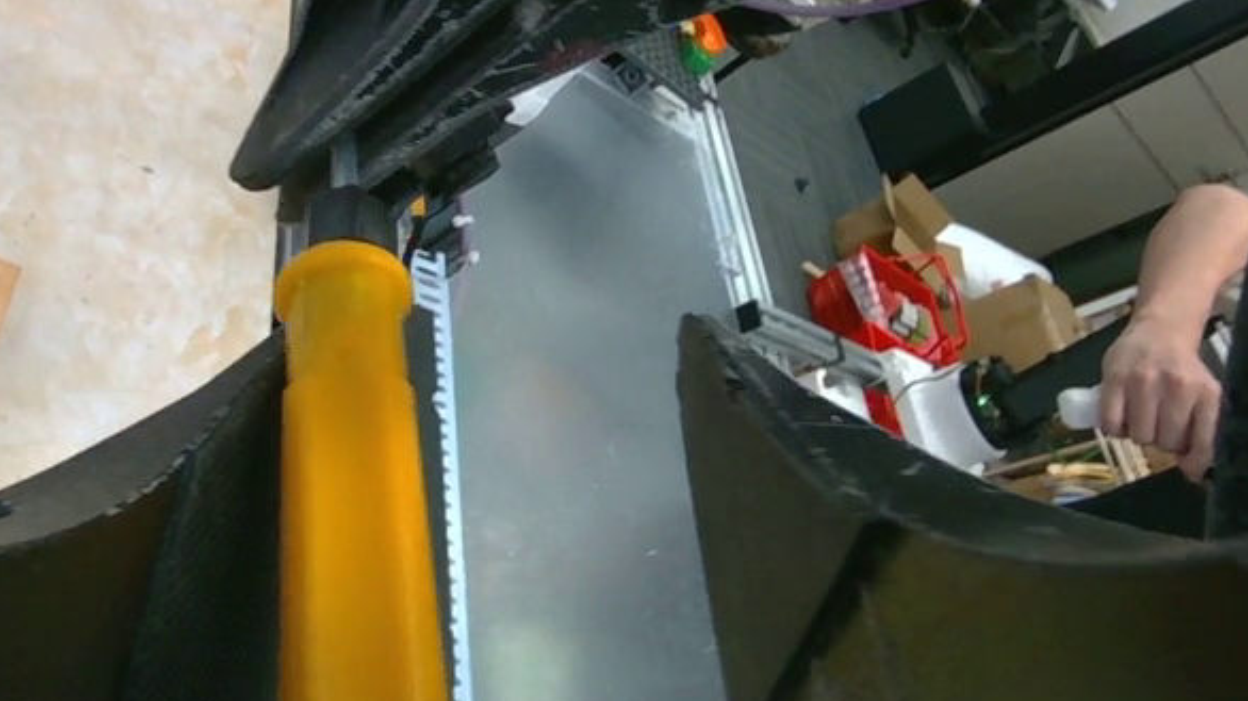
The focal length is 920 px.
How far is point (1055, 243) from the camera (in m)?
4.040
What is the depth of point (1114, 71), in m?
3.513
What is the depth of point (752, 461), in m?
0.102
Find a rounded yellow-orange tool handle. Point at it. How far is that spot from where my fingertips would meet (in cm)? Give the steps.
Where the fingertips would meet: pixel (503, 339), depth: about 14.9 cm
Rounded yellow-orange tool handle: pixel (358, 587), depth: about 9.0 cm
Ahead = object depth - fingertip depth = 9.0 - 14.9 = -5.9 cm
Right of the fingertips: about -1.4 cm
Down from the fingertips: about 1.7 cm
Distance = sqrt(ahead^2 + right^2 + down^2) = sqrt((-5.9)^2 + (-1.4)^2 + 1.7^2) = 6.3 cm
